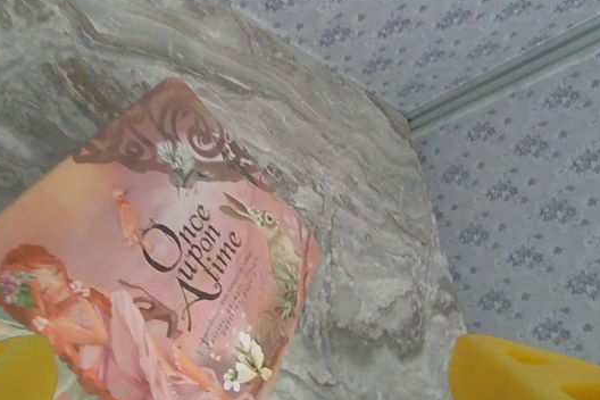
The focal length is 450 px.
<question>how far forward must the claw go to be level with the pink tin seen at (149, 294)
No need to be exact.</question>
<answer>12 centimeters</answer>
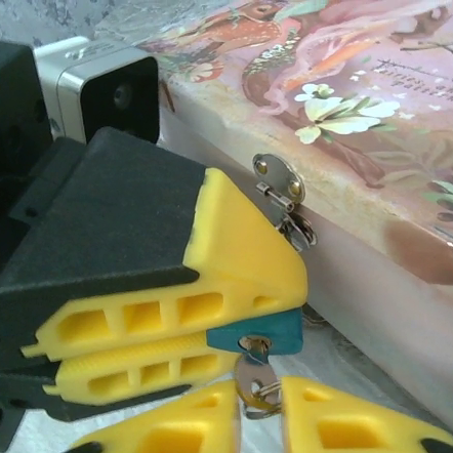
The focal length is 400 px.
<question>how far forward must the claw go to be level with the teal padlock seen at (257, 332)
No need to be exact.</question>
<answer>1 centimeter</answer>
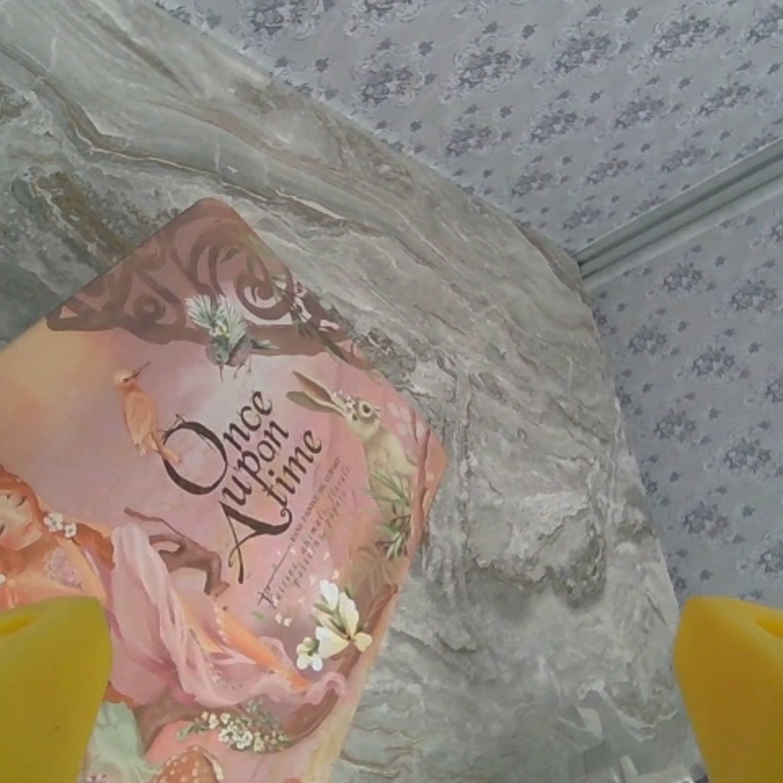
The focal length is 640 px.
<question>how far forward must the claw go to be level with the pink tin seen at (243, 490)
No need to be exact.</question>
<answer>13 centimeters</answer>
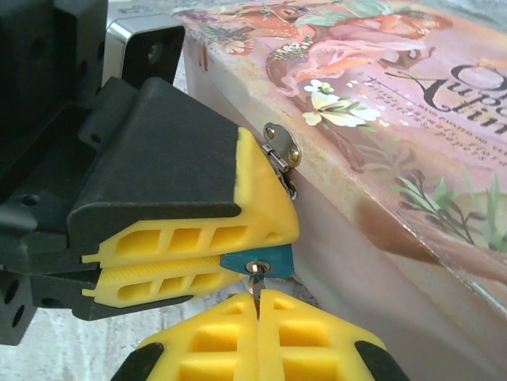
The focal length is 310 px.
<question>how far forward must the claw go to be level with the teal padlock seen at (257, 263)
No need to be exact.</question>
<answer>1 centimeter</answer>
